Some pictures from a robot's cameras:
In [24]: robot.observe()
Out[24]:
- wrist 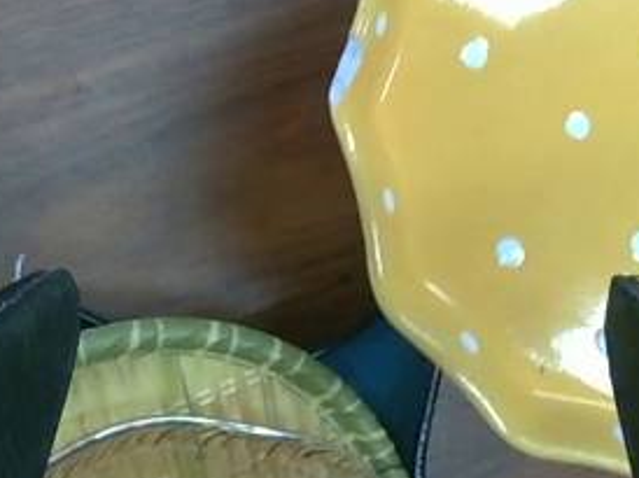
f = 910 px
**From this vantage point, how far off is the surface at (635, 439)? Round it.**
5 inches

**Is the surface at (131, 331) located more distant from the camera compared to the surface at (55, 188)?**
nope

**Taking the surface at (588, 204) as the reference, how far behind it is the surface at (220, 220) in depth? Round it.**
3 inches

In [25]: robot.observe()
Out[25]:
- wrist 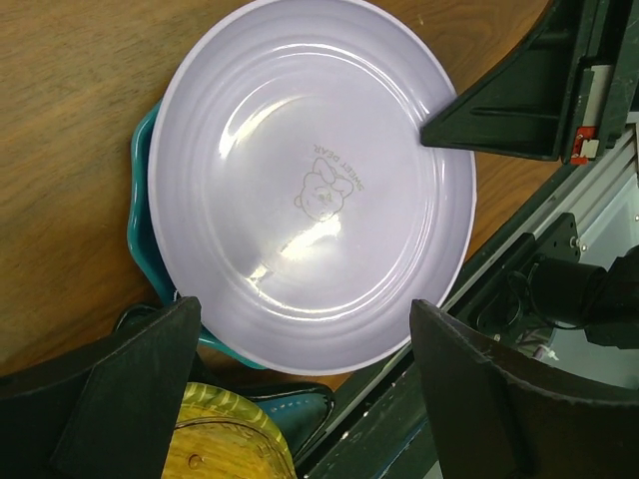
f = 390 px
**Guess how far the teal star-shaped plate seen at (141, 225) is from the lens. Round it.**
7 inches

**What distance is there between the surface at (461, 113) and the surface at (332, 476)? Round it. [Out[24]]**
5 inches

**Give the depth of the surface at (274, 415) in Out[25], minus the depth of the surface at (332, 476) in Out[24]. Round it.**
-3 inches

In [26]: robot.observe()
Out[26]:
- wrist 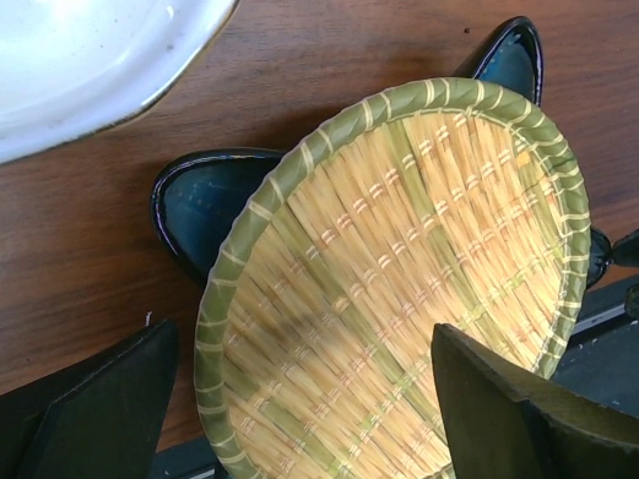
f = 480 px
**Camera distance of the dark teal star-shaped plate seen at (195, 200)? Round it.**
6 inches

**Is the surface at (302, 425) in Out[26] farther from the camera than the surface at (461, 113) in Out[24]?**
nope

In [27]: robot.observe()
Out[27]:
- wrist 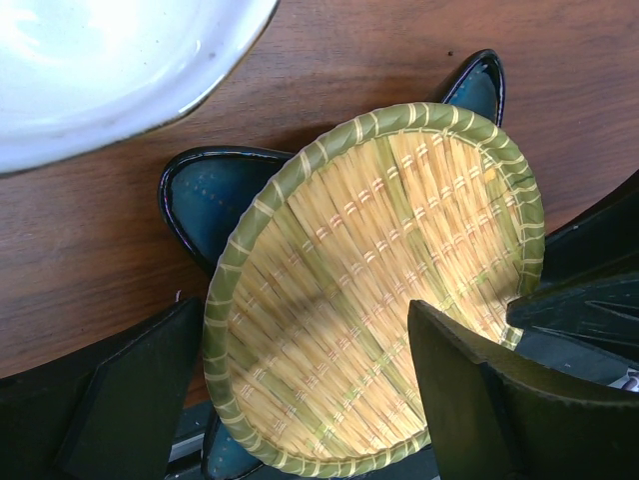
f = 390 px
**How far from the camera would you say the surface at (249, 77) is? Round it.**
6 inches

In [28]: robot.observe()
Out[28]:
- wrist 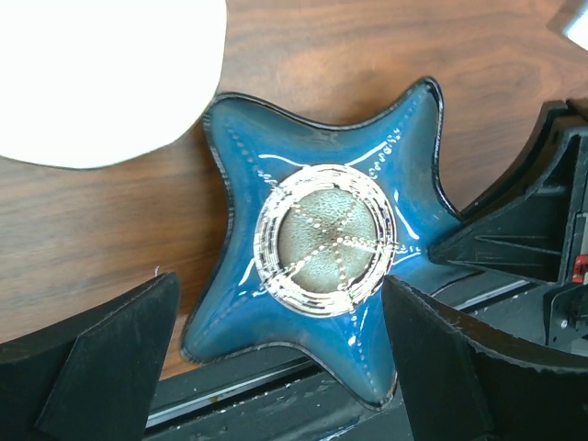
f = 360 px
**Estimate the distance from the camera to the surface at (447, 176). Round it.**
12 inches

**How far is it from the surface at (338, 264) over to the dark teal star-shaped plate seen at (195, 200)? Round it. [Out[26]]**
2 inches

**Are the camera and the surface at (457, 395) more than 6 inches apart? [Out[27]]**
nope

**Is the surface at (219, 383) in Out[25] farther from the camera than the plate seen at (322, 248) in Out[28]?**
nope

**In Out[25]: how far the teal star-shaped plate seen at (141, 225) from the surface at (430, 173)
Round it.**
7 inches

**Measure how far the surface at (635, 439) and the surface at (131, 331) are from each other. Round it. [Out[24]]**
6 inches

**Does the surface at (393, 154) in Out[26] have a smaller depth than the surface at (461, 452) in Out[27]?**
nope

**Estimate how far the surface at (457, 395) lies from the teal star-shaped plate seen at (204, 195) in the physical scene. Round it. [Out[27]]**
4 inches

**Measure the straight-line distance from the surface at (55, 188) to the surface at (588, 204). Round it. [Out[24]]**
7 inches

